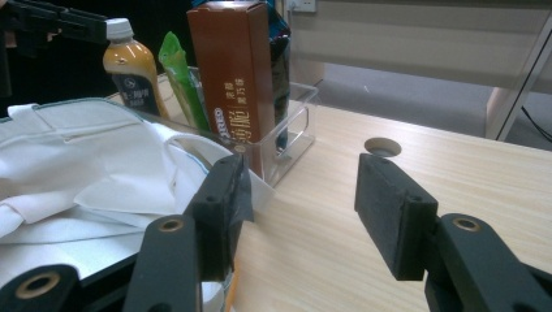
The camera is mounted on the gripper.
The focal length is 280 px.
[request] Work out how much farther the tall brown carton at (x=237, y=78) lies from the camera than point (x=392, y=217) does. Tell me briefly.
[reply] 17.4 cm farther.
[request] So how far is the tall brown carton at (x=237, y=78) from point (x=478, y=113)? Answer in a sentence.
[reply] That's roughly 200.1 cm.
[request] Quick one: depth of point (x=514, y=128)? Tell me briefly.
[reply] 156.2 cm from the camera.
[request] Work out how far point (x=425, y=91) is from the camera's viewpoint. Answer in a sentence.
[reply] It's roughly 203.3 cm from the lens.
[request] Checking: how far is point (x=478, y=113) from my camera right now? Answer in a sentence.
[reply] It's 175.7 cm away.
[request] What's the z-distance of point (x=448, y=277) from the camera? Answer in a sentence.
[reply] It's about 6.3 cm away.
